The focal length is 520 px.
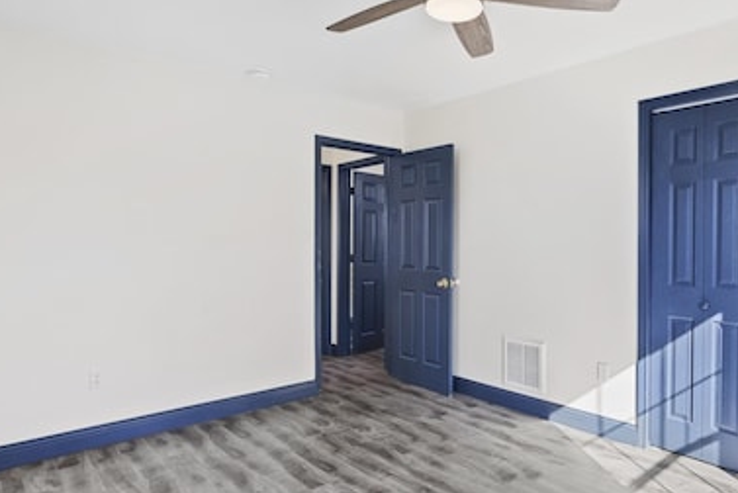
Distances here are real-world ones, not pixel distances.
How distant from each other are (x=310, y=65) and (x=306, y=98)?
0.70 meters

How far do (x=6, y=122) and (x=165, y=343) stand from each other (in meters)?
1.62

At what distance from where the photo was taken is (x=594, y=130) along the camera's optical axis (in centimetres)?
331

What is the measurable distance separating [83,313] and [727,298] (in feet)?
12.7

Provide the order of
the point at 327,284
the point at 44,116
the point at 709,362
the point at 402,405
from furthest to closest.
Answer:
the point at 327,284
the point at 402,405
the point at 44,116
the point at 709,362

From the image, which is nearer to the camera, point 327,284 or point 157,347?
point 157,347

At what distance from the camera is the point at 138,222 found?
12.3 ft

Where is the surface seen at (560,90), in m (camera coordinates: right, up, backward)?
(1.37, 1.10, -3.53)

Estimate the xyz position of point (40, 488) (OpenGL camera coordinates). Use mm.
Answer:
(-1683, -1268, -3028)

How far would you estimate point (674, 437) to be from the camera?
115 inches

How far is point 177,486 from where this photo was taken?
2.95m

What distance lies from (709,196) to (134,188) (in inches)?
142

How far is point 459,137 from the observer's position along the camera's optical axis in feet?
14.4

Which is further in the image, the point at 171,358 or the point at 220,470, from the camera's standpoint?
the point at 171,358

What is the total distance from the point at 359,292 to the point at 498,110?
9.27 ft

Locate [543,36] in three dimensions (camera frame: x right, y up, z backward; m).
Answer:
(1.05, 1.25, -2.98)

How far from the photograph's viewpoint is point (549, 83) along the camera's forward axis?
3.61m

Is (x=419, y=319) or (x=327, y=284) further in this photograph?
(x=327, y=284)

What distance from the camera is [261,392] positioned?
4.23 meters

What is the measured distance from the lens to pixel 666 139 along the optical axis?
2937 millimetres

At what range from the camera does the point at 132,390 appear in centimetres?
371

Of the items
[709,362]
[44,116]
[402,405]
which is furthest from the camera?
[402,405]

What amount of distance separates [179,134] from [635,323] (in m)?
3.34
